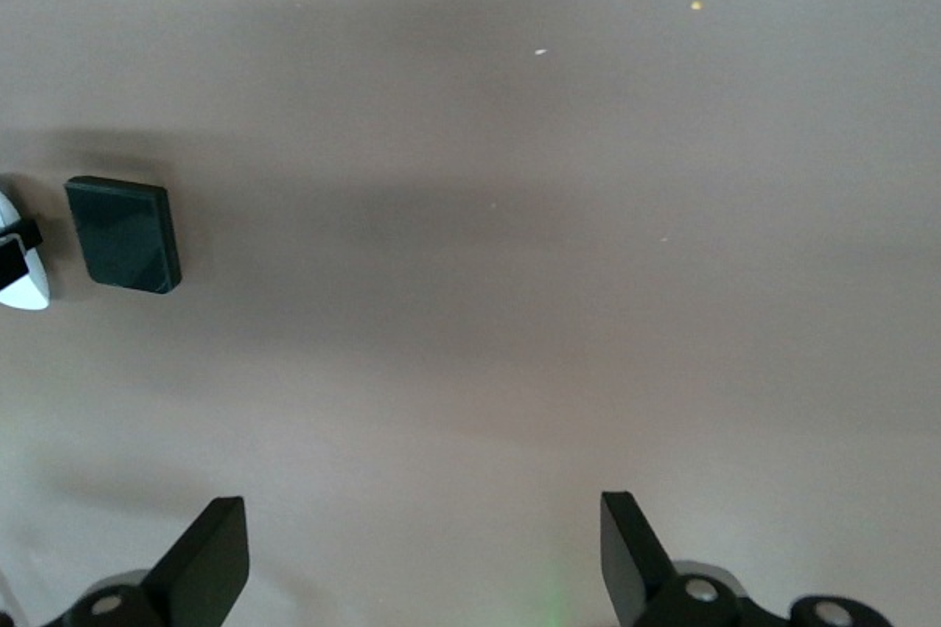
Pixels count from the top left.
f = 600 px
What's the move from fingertips to the phone at (122,235), per gripper axis?
Left 9.4 inches; up 2.5 inches; forward 11.4 inches
